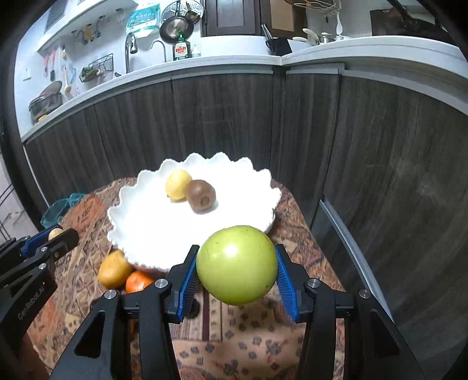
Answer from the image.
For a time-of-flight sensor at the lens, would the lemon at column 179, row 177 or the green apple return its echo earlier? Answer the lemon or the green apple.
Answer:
the green apple
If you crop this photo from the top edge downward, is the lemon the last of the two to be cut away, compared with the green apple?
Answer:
no
